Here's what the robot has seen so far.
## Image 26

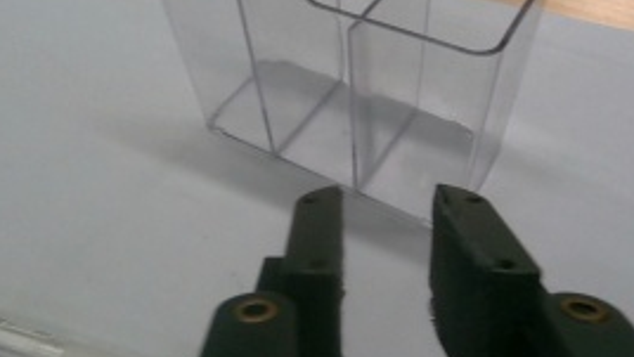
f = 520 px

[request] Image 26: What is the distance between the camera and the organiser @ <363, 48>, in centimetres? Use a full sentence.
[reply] Relative to the camera, the organiser @ <363, 48> sits at a depth of 15.4 cm.
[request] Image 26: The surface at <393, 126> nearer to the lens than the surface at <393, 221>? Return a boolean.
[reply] True
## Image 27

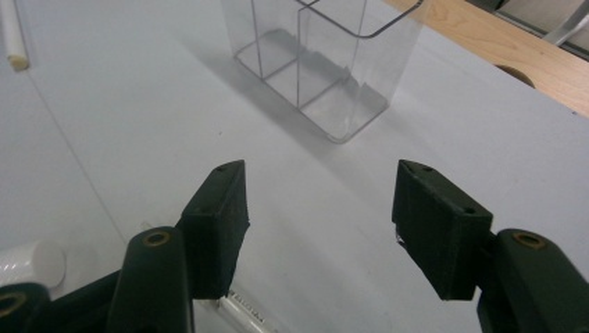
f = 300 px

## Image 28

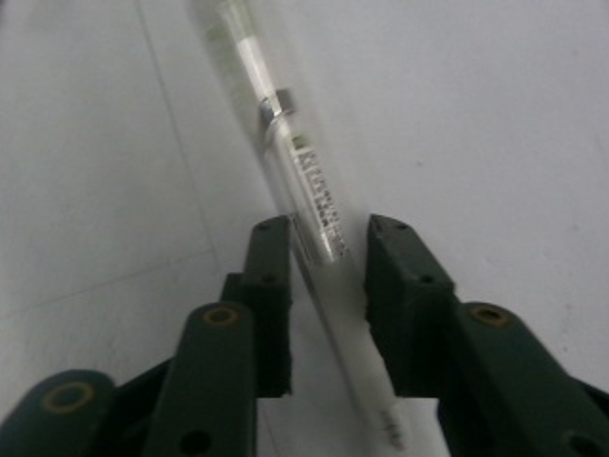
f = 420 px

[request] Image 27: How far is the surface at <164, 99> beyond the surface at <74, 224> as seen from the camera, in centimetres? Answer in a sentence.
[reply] The depth of the surface at <164, 99> minus the depth of the surface at <74, 224> comes out to 5.0 cm.
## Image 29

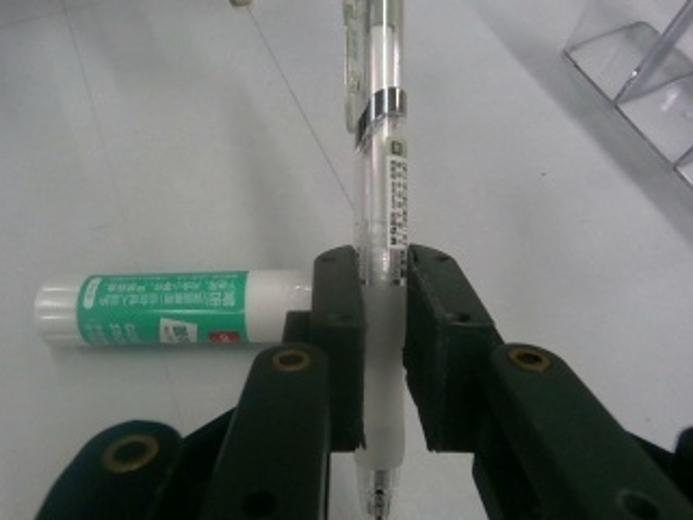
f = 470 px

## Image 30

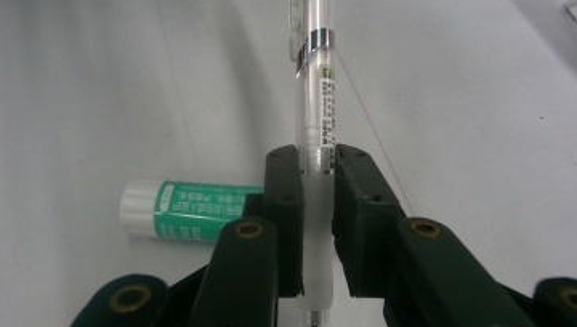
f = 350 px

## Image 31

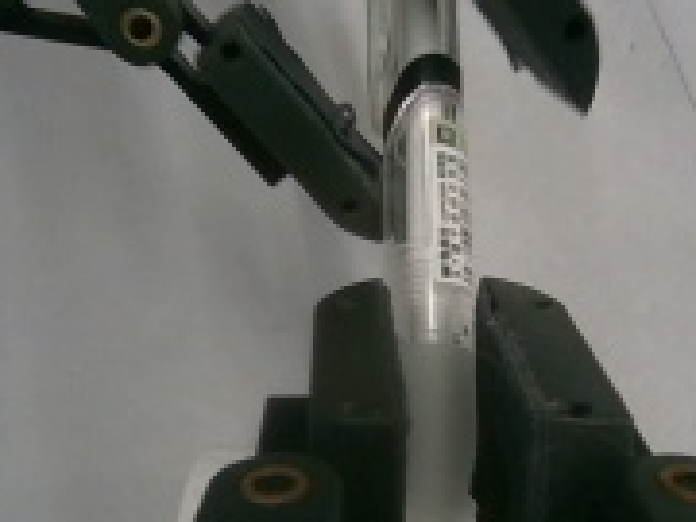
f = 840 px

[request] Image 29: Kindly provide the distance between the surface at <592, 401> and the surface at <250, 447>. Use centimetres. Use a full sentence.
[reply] The distance from the surface at <592, 401> to the surface at <250, 447> is 4.4 cm.
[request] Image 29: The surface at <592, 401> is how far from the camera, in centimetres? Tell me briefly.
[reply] The depth at the surface at <592, 401> is 6.1 cm.
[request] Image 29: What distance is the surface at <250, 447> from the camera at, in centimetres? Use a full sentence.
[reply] Along the camera's viewing axis, the surface at <250, 447> is 5.3 cm out.
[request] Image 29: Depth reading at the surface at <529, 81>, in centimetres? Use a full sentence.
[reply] The photo places the surface at <529, 81> at a depth of 23.8 cm.
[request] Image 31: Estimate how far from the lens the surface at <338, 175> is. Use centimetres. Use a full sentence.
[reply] The range from the camera to the surface at <338, 175> is 12.3 cm.
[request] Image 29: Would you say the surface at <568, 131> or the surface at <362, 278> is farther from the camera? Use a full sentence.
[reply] As for the surface at <568, 131> and the surface at <362, 278>, the farther away is the surface at <568, 131>.
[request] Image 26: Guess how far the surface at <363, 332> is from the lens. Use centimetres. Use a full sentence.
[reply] Seen from the camera, the surface at <363, 332> lies at a depth of 17.7 cm.
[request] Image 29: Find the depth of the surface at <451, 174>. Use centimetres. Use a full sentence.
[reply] The distance between the lens and the surface at <451, 174> is 21.2 cm.
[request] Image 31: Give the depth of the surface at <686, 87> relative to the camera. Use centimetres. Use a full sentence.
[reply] In camera coordinates, the surface at <686, 87> has a depth of 19.3 cm.
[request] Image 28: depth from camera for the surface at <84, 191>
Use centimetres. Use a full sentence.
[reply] Seen from the camera, the surface at <84, 191> lies at a depth of 10.9 cm.
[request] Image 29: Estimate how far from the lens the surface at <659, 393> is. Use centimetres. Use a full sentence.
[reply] Measured from the camera, the surface at <659, 393> is 17.3 cm away.
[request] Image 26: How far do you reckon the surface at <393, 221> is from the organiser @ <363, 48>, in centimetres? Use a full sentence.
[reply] The distance of the surface at <393, 221> from the organiser @ <363, 48> is about 7.8 cm.
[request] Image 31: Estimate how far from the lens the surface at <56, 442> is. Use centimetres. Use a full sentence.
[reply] The estimated depth of the surface at <56, 442> from the camera is 17.6 cm.
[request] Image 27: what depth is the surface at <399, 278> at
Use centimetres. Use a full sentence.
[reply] The z-distance from the camera to the surface at <399, 278> is 16.5 cm.
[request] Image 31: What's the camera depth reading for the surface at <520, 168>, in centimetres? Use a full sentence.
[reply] Relative to the camera, the surface at <520, 168> sits at a depth of 19.0 cm.
